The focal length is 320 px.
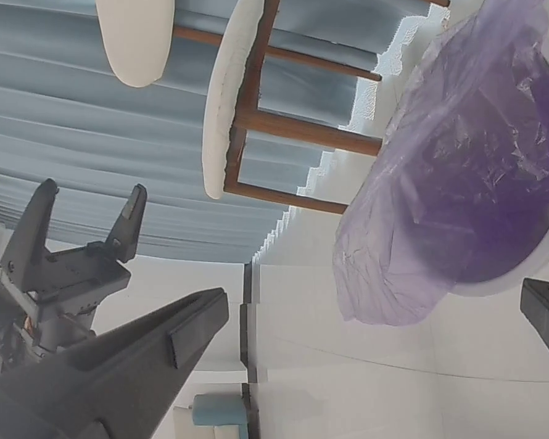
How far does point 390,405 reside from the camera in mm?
770

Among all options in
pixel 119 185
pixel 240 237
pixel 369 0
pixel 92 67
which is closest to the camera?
pixel 369 0

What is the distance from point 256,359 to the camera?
11.277 feet

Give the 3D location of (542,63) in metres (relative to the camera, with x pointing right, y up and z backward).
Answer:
(0.164, 0.093, -0.136)

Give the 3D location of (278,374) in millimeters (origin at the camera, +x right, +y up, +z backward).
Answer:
(-17, -1062, -2222)

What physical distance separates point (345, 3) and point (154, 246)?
278.7 cm

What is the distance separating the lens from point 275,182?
1512 millimetres

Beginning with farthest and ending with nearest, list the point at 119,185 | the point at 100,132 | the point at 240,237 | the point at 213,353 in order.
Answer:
1. the point at 213,353
2. the point at 240,237
3. the point at 119,185
4. the point at 100,132

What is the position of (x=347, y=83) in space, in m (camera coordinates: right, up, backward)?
(0.215, 0.422, -0.925)

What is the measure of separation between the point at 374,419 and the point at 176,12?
1206mm

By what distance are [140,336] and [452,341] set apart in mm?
620

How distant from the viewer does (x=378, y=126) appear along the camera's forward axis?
0.865 meters

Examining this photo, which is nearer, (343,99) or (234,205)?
(343,99)

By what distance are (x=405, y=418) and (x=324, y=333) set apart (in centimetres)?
63.0

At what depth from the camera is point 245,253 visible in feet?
10.598

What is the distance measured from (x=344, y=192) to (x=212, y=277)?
290.7 cm

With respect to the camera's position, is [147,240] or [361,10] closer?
[361,10]

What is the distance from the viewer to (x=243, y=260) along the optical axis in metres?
3.600

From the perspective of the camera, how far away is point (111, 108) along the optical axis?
1012 mm

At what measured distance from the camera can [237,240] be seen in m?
2.684

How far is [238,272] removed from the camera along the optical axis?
12.440 ft

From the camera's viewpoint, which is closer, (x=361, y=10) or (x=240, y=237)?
(x=361, y=10)

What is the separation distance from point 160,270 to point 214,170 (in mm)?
3498
